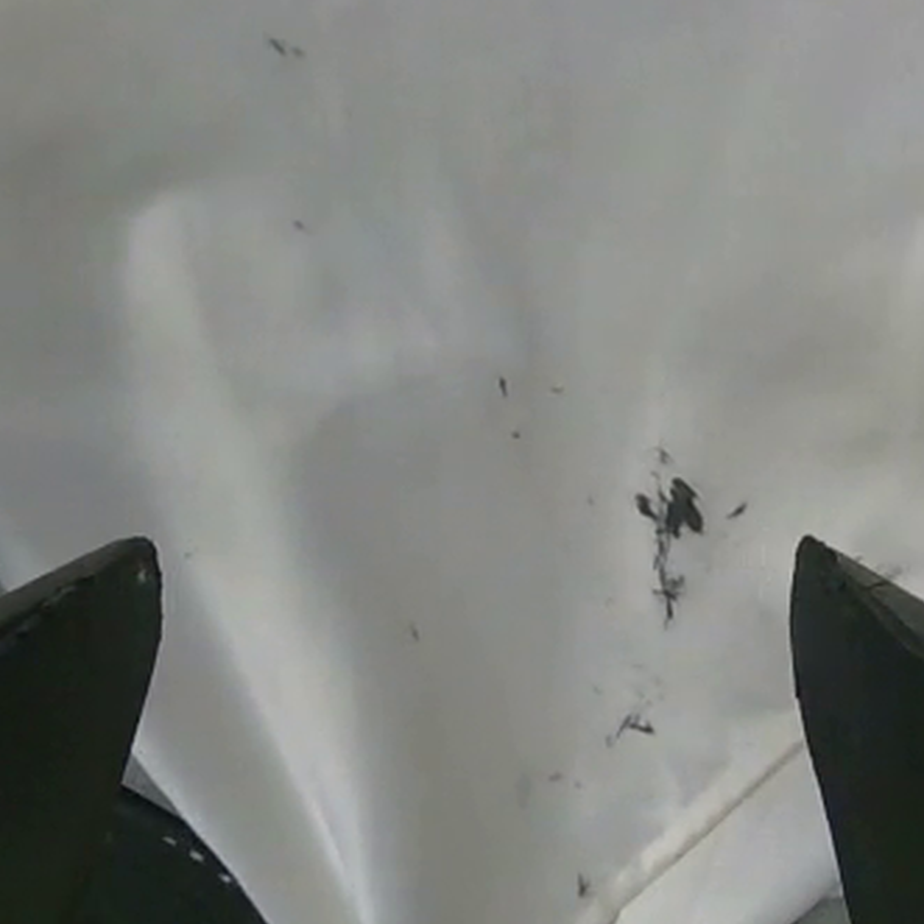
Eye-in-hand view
Q: Gripper aimed at the fabric at 568,191, within 4 centimetres?
[A] No
[B] Yes
A: B
Q: How much farther forward along the gripper's axis is the fabric at 568,191 than the fingertips?
[A] 21 centimetres
[B] 3 centimetres
[C] 5 centimetres
[D] 11 centimetres
A: D
